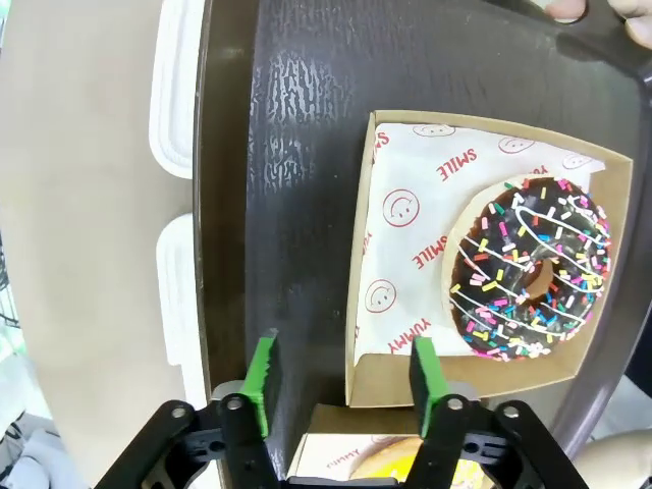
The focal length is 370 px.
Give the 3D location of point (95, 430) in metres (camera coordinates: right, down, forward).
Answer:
(-0.370, 0.282, 0.463)

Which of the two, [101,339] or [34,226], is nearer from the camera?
[34,226]

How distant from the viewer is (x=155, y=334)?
41.5cm

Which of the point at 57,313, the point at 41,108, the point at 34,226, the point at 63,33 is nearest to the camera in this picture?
the point at 63,33

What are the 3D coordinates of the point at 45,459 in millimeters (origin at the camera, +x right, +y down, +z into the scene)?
(-1543, 1130, 1365)

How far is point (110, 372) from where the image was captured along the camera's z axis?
0.429 metres

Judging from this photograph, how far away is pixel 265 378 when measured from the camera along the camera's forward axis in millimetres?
121

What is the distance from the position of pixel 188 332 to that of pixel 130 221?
0.467ft

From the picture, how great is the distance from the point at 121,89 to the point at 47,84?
0.108 meters

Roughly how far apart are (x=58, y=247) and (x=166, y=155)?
19.6 cm

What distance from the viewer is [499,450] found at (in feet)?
0.300

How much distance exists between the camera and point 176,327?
38.9cm

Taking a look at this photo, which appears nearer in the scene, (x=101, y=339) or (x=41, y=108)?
(x=41, y=108)

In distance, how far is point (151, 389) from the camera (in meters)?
0.442

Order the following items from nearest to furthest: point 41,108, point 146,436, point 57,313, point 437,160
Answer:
point 146,436 < point 437,160 < point 41,108 < point 57,313

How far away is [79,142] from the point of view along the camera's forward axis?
0.332m

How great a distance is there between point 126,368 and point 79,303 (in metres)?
0.107

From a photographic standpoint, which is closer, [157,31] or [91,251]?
[157,31]

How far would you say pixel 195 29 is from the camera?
0.994 feet

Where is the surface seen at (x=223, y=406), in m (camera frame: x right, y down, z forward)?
(-0.031, 0.047, 0.104)

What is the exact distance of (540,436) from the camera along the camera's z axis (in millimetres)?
84

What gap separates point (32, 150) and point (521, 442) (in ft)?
1.639
